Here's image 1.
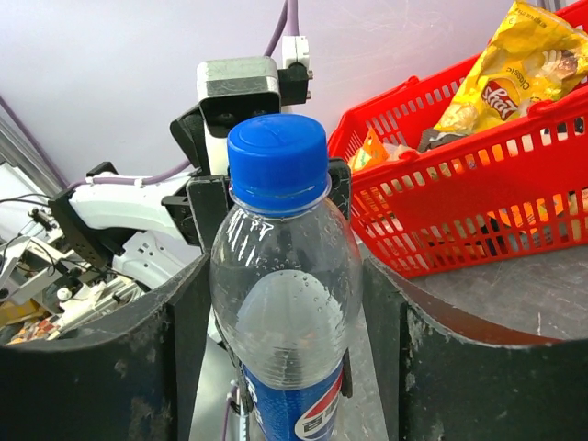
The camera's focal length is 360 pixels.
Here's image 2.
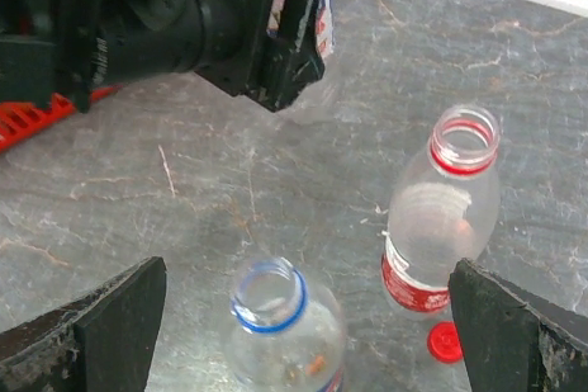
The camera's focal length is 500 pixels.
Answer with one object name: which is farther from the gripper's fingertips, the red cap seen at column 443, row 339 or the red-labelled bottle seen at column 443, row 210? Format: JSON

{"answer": "red cap"}

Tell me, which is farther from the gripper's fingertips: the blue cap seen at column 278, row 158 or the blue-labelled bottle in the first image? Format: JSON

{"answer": "blue cap"}

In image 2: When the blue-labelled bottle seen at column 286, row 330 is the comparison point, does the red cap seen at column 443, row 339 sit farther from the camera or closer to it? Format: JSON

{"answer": "farther"}

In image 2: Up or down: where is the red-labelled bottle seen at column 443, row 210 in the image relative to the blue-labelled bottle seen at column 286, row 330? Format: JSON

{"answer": "up"}

